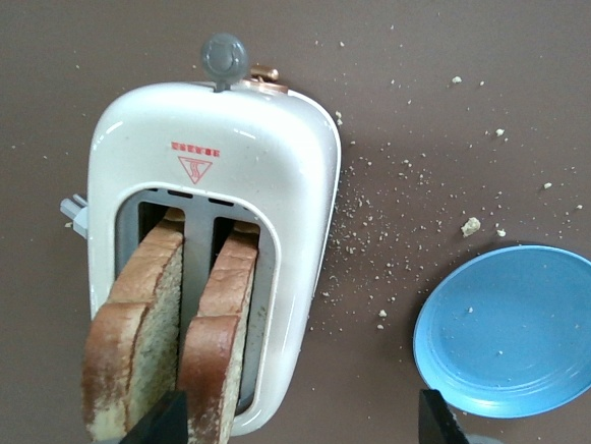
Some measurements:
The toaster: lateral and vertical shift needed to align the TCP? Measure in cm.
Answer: left 3.4; up 10.9
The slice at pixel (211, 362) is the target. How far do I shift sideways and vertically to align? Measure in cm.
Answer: left 3.7; up 1.7
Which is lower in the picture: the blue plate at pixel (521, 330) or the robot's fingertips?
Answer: the robot's fingertips
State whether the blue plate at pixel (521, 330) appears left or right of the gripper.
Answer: right
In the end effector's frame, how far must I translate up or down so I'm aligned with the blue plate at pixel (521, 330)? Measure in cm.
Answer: down 4.1
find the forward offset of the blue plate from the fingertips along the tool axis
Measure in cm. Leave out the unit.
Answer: 23.1
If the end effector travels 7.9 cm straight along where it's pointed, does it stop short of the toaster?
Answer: no
